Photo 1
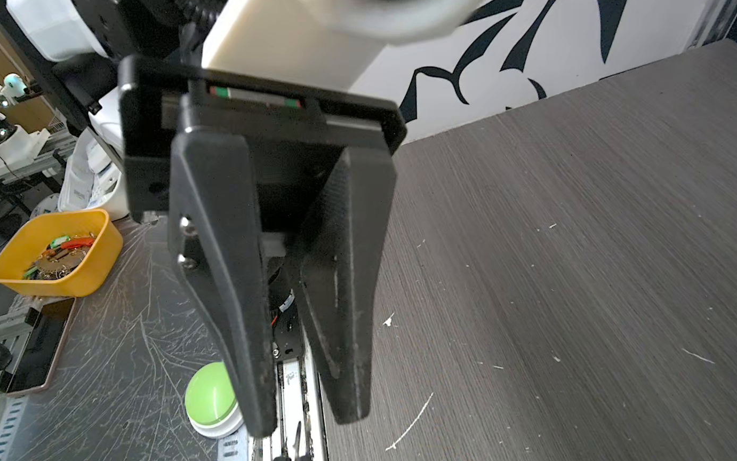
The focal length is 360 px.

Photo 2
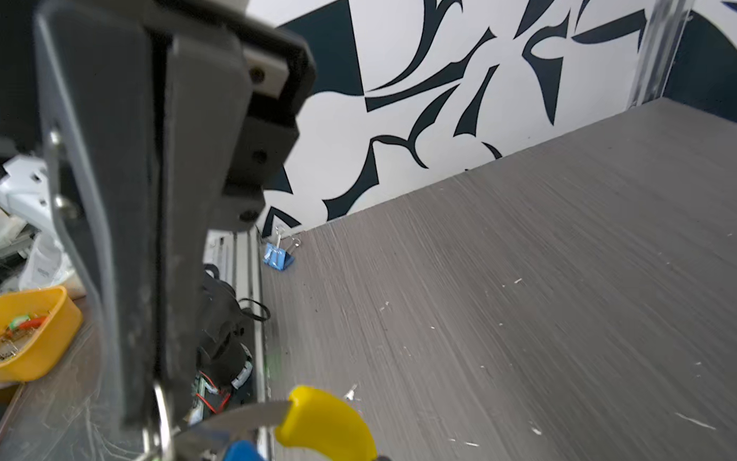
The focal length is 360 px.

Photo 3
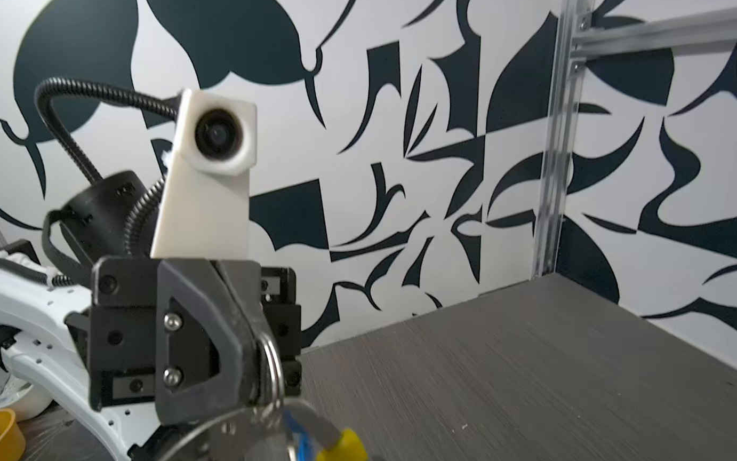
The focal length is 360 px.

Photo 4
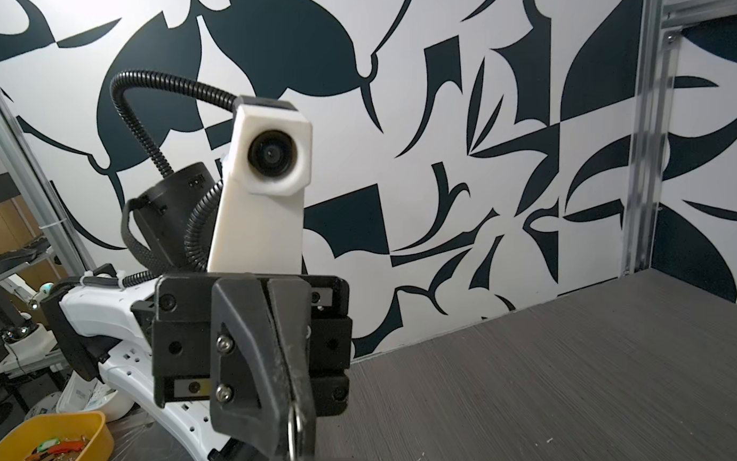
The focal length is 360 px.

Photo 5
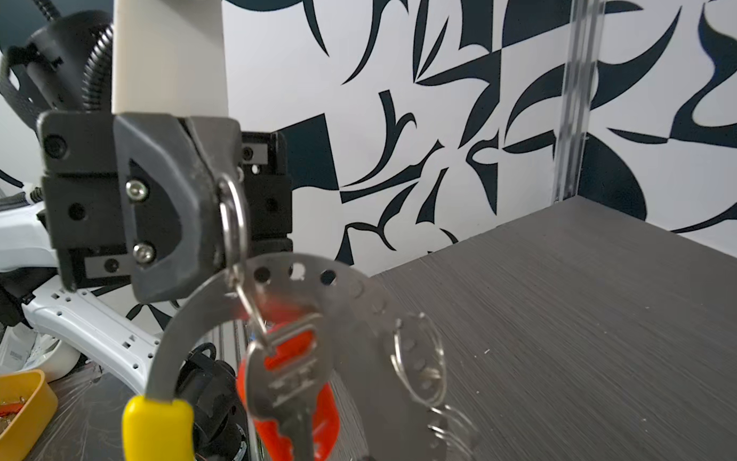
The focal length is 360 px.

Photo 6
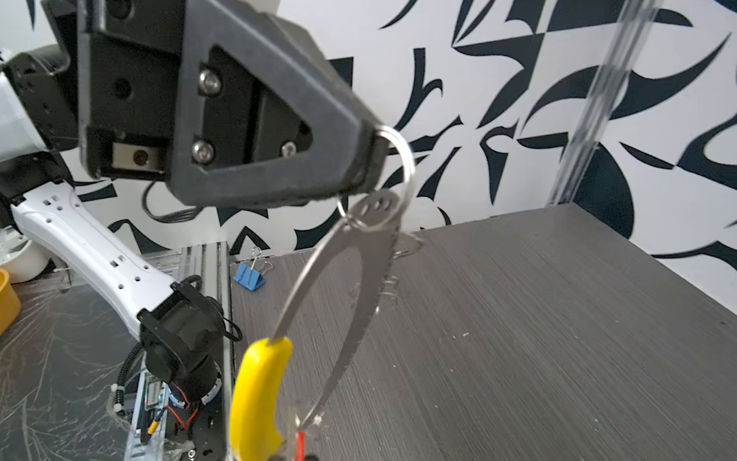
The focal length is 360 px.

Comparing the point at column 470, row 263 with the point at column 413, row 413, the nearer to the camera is the point at column 413, row 413.
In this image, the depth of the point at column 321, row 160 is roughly 10 centimetres.
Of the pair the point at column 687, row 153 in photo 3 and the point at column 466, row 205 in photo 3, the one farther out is the point at column 466, row 205 in photo 3.
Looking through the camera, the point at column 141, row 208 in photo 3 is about 19 centimetres away.
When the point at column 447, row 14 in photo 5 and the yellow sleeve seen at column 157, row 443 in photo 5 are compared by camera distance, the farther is the point at column 447, row 14 in photo 5.
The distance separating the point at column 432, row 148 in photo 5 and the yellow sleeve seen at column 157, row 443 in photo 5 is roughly 71 centimetres.
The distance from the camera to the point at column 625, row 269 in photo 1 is 48 centimetres.
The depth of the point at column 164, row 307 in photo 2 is 6 centimetres.
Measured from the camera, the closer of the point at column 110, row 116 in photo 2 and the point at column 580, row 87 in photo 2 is the point at column 110, row 116 in photo 2.
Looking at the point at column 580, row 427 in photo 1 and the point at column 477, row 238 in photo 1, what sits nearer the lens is the point at column 580, row 427 in photo 1.
